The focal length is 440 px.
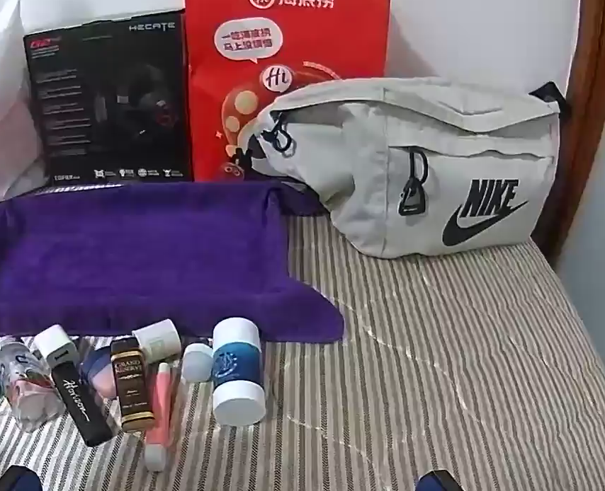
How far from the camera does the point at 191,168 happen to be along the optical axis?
0.568m

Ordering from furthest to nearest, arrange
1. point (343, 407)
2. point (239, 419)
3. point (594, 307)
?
point (594, 307), point (343, 407), point (239, 419)

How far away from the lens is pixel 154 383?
11.46 inches

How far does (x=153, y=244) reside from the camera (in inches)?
17.55

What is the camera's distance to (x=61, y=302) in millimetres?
316

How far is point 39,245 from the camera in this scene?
436 millimetres

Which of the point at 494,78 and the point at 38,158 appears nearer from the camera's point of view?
the point at 38,158

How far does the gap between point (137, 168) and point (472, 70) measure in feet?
1.669

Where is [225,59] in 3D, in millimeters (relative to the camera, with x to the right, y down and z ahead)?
(-79, -220, 471)

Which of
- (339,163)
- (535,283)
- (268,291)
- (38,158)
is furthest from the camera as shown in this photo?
(38,158)

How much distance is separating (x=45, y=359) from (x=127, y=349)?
0.070 meters

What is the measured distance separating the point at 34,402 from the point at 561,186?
767mm

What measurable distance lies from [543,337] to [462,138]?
22.3cm

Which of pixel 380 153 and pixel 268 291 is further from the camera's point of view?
pixel 380 153

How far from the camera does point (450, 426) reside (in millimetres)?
299

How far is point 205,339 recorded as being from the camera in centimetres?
34.6

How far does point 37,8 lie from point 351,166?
1.554 feet

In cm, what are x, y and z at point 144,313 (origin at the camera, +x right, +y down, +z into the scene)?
(-12.6, 5.3, 33.0)

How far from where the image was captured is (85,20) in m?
0.461

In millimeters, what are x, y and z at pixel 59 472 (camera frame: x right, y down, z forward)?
(-161, 146, 227)

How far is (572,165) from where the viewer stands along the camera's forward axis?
614mm

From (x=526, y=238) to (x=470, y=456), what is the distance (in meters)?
0.365

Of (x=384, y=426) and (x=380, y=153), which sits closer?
(x=384, y=426)
